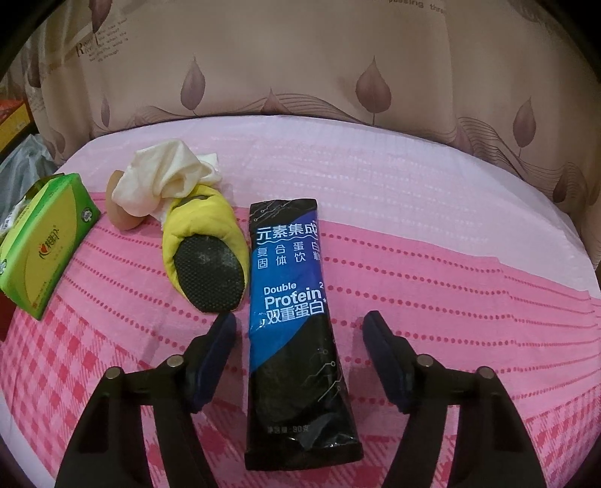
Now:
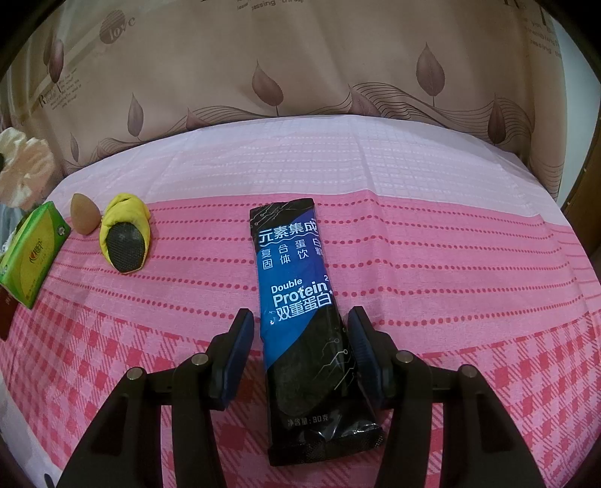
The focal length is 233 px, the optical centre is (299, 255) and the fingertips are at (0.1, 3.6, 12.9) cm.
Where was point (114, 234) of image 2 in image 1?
[189, 251]
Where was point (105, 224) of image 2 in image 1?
[173, 233]
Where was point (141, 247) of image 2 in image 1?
[236, 278]
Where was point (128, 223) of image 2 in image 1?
[214, 238]
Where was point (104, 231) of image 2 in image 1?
[171, 242]
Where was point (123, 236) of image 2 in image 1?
[207, 258]
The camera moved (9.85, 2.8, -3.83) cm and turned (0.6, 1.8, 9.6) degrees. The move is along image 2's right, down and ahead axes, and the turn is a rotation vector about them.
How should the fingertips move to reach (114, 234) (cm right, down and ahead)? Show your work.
Match in image 1: (189, 251)
Lens distortion: too large to triangulate
Depth by eye ≈ 15.0 cm
Right of the camera ≈ -15.6 cm
Down from the camera ≈ -1.8 cm
From the fingertips = (right, down, depth) - fingertips = (-15.6, -1.8, 15.0) - (0.1, 3.6, 12.9) = (-15.7, -5.4, 2.1) cm
Between the fingers? no
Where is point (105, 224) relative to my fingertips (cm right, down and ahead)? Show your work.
Match in image 1: (173, 233)
Lens distortion: too large to triangulate
Depth by eye ≈ 14.9 cm
Right of the camera ≈ -16.9 cm
Down from the camera ≈ -2.7 cm
From the fingertips = (right, down, depth) - fingertips = (-16.9, -2.7, 14.9) - (0.1, 3.6, 12.9) = (-17.0, -6.3, 2.0) cm
Between the fingers? no
